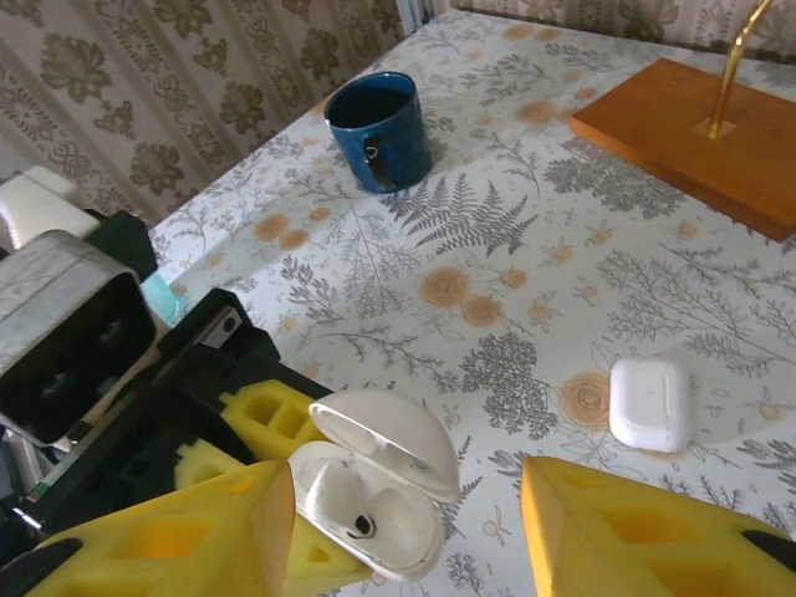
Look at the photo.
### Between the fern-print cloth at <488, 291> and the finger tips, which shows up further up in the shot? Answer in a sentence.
In the shot, the fern-print cloth at <488, 291> appears further up.

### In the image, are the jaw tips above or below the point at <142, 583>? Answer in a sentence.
The jaw tips appear above the point at <142, 583> in the image.

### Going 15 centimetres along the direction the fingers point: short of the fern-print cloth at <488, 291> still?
yes

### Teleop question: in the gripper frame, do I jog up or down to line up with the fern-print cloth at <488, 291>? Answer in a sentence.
For pointing at the fern-print cloth at <488, 291>, the required vertical shift in the gripper's frame is down.

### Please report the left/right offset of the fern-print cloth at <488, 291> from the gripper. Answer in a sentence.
Centering the tool tip on the fern-print cloth at <488, 291> calls for a sideways translation of 0.071 metres right.

